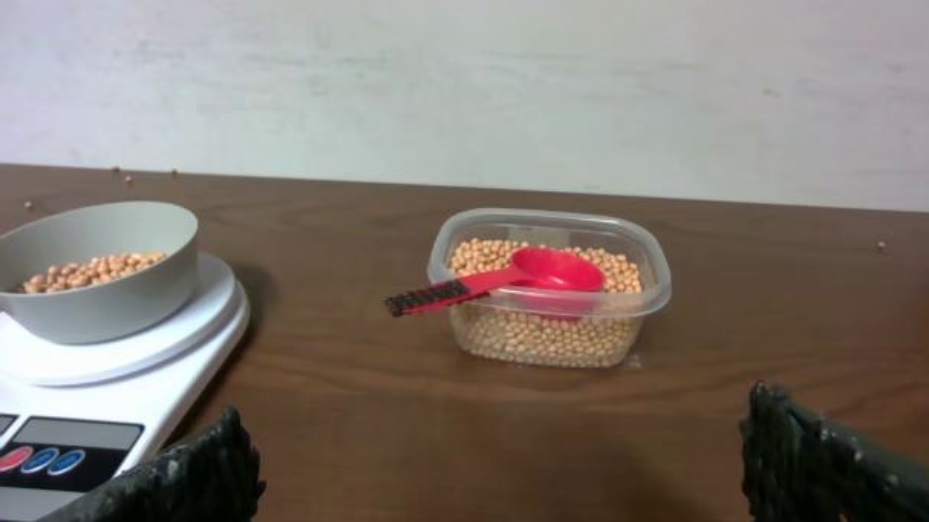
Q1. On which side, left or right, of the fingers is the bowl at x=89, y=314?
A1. Left.

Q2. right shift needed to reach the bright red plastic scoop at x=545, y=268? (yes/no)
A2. Yes.

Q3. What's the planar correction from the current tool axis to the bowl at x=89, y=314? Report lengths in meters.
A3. Left 0.223 m / down 0.065 m.

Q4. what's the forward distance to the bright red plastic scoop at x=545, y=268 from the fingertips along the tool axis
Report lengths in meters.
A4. Around 0.237 m.

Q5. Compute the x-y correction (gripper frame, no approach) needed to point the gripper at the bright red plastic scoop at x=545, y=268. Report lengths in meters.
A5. Right 0.039 m / down 0.066 m.

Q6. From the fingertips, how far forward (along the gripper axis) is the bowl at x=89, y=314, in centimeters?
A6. Around 16.8 cm.

